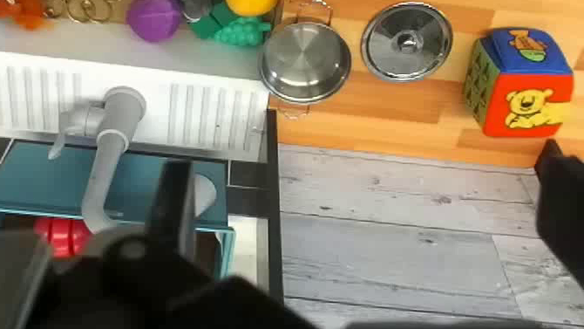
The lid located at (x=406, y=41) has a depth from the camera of 67.5 cm.
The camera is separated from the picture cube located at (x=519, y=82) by 62.5 cm.
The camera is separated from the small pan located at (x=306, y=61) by 67.6 cm.
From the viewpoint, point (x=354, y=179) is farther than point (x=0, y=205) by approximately 11.4 cm.
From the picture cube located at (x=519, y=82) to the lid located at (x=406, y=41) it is 12.2 cm.
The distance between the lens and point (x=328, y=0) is 65.7 cm.
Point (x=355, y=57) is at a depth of 69.3 cm.
